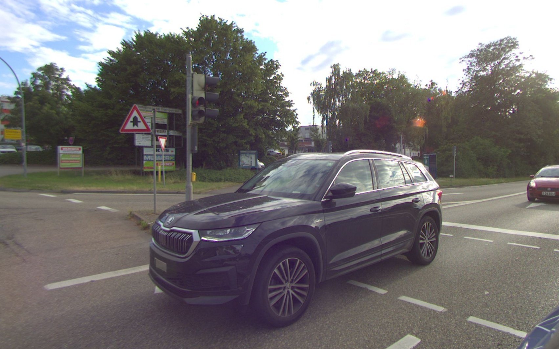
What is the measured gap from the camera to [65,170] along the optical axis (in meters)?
27.5

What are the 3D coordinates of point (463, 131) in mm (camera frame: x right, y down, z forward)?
(26534, -5993, 46253)

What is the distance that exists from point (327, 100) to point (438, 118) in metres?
31.4

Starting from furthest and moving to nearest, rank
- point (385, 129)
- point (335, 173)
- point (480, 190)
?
point (385, 129) > point (480, 190) > point (335, 173)

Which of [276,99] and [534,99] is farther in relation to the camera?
[534,99]

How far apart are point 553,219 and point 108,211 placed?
12.4m

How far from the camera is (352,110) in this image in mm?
41634

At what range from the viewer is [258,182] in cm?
469

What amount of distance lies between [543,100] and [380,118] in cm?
2189

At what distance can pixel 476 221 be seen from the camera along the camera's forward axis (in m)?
8.15

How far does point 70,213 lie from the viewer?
385 inches

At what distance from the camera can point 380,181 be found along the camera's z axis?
164 inches

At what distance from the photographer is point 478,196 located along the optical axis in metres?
14.6

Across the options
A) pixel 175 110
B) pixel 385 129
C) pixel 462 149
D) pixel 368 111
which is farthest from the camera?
pixel 385 129

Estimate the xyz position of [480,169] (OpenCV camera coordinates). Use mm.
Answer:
(21008, -544, 33669)

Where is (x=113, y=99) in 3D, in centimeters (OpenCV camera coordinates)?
(-1175, -509, 2310)

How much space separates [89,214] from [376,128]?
136 ft

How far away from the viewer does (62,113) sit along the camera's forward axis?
35079 millimetres

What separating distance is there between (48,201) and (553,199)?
19743mm

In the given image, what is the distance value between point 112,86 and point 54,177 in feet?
24.1

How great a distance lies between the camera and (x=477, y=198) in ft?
45.4

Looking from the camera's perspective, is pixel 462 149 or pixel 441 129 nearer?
pixel 462 149

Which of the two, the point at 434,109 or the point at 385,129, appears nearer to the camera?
the point at 385,129
